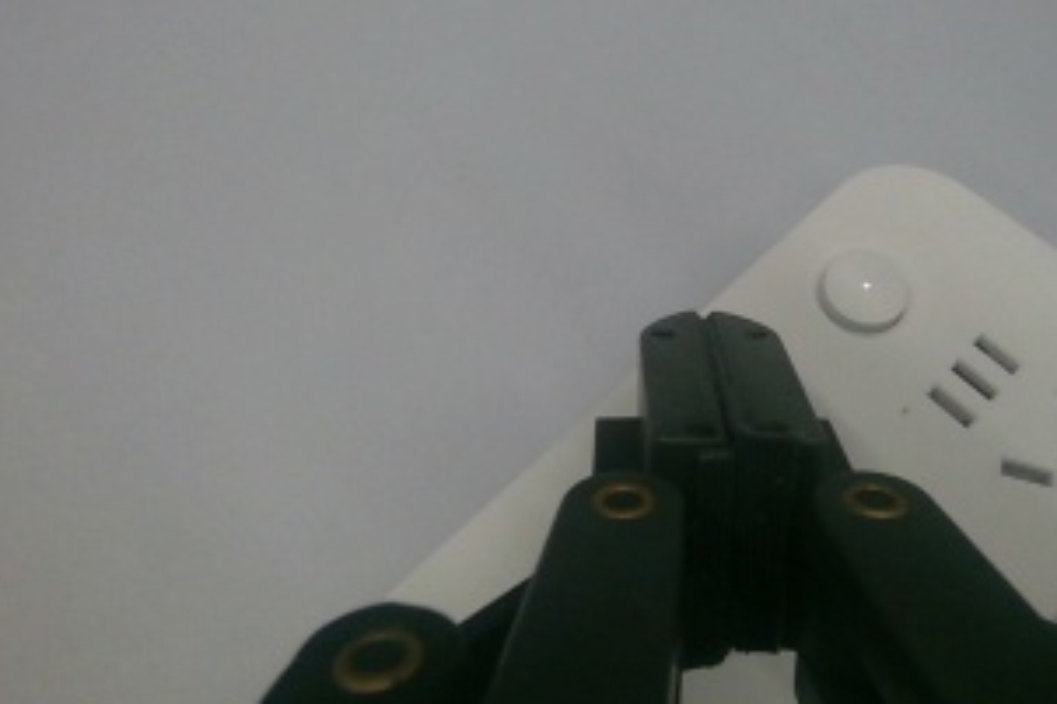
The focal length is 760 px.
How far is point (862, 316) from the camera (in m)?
0.122
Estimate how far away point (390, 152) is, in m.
0.176
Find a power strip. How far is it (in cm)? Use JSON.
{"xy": [1002, 397], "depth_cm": 11.8}
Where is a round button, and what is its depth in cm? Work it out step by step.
Position in the image: (866, 292)
Endpoints: (820, 290), (908, 290)
Span in the image = 908 − 820 = 88 px
Actual span ≈ 1.4 cm
Depth = focal length × actual span / span in the image = 760 × 1.4 / 88 = 12.1 cm
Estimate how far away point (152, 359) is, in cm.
15.2
